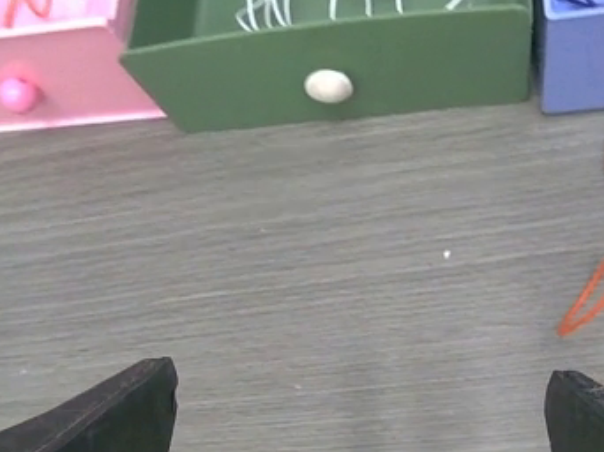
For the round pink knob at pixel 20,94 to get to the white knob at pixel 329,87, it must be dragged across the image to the right.
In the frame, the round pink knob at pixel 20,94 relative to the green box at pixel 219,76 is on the left.
